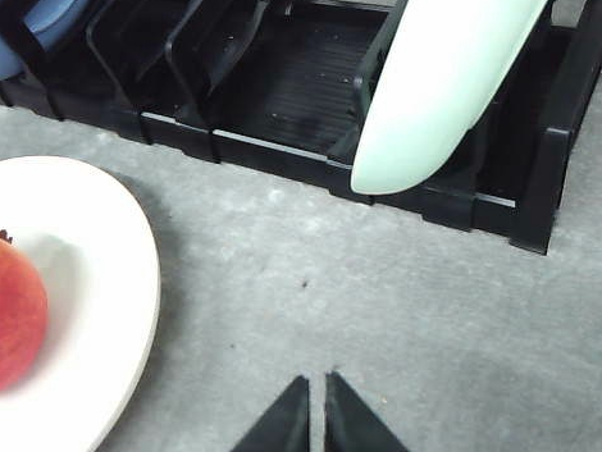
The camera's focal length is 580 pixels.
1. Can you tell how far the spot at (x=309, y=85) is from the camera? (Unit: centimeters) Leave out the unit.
33.1
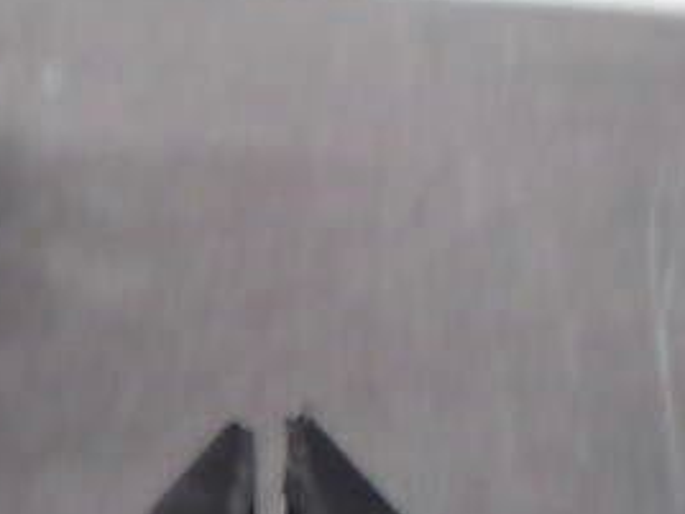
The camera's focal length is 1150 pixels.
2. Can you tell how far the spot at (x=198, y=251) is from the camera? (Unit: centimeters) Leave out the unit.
42.4
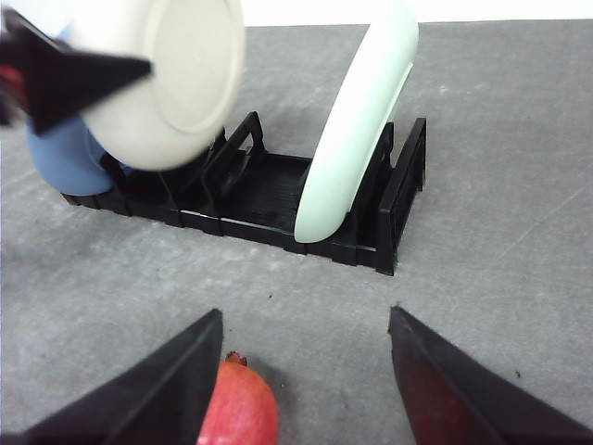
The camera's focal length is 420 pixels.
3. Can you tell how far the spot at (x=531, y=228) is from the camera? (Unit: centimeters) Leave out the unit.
36.2
